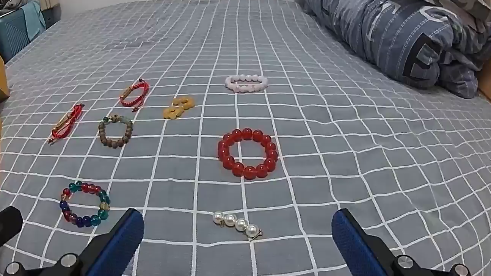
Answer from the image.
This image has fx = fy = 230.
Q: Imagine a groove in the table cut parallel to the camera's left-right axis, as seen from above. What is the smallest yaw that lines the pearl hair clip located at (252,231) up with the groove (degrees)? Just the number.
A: 27
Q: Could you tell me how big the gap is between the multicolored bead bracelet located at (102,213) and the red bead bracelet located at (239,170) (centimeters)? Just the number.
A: 13.0
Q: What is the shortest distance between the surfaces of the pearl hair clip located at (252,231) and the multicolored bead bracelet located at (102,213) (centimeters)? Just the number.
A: 10.6
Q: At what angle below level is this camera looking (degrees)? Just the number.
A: 39
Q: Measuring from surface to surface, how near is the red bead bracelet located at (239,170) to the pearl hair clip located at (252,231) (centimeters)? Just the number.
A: 5.1
